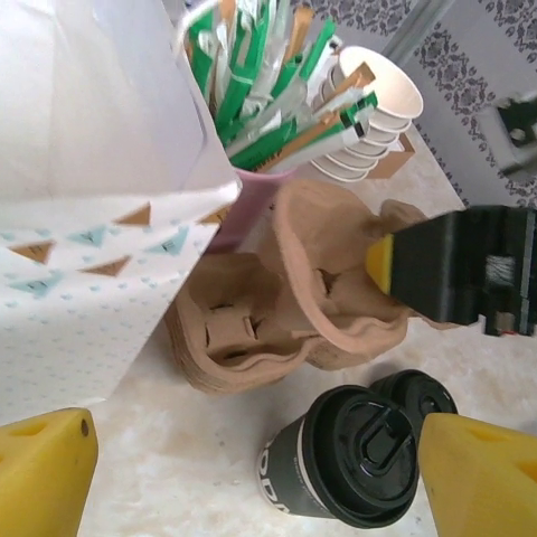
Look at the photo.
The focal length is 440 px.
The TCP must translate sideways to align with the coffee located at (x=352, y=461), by 0.058 metres right.
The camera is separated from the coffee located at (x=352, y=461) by 0.270 metres.
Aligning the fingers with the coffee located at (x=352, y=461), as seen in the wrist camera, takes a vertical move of 0.151 metres down.
